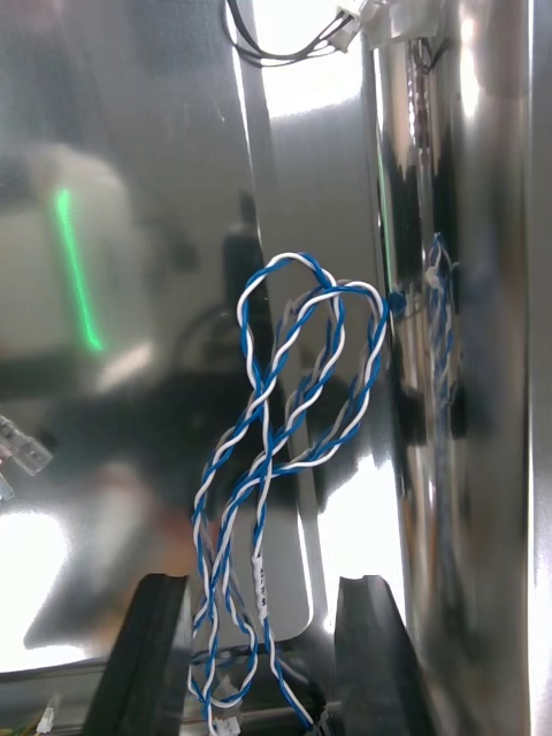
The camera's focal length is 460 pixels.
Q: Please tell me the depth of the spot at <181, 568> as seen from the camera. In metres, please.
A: That's 0.132 metres.
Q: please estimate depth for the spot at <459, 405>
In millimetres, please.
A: Roughly 106 millimetres from the viewpoint.
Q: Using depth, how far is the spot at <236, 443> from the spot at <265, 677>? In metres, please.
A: They're about 0.080 metres apart.
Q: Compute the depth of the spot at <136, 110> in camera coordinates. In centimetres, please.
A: About 10.2 centimetres from the camera.
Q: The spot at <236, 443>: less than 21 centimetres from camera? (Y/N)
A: Y
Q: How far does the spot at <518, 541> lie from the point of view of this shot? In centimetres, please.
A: The camera is 9.8 centimetres from the spot at <518, 541>.
